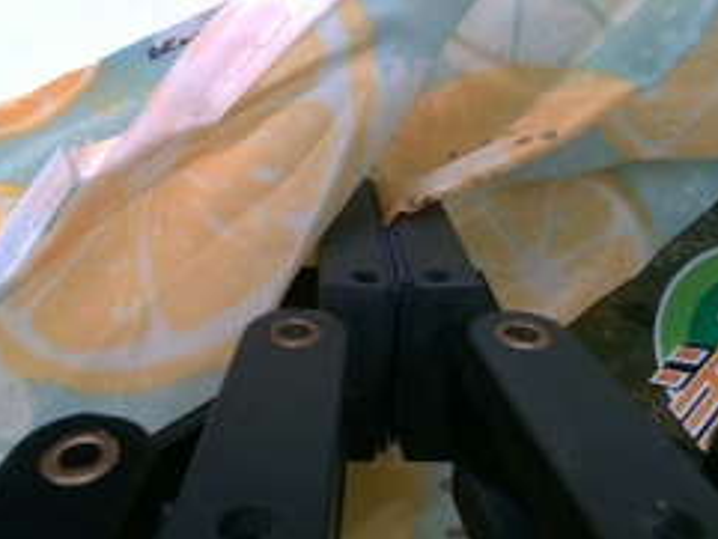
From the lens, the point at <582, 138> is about 10 centimetres away.
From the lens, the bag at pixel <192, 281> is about 9 centimetres away.
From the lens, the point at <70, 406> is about 9 centimetres away.
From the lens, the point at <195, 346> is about 9 centimetres away.
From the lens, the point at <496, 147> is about 10 centimetres away.
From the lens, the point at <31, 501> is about 5 centimetres away.
